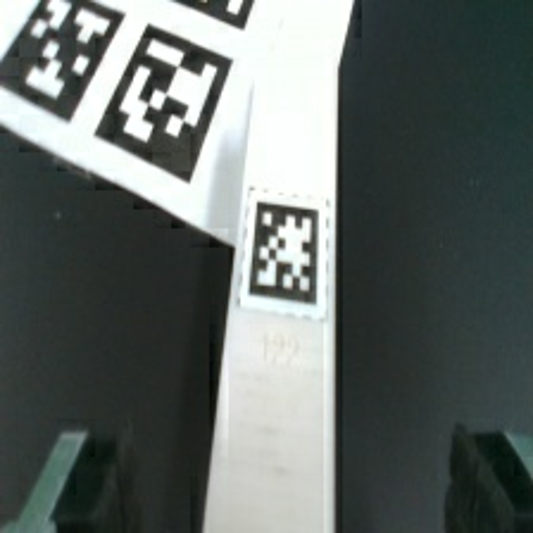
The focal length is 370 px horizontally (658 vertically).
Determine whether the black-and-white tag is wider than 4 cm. no
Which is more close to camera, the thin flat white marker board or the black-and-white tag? the black-and-white tag
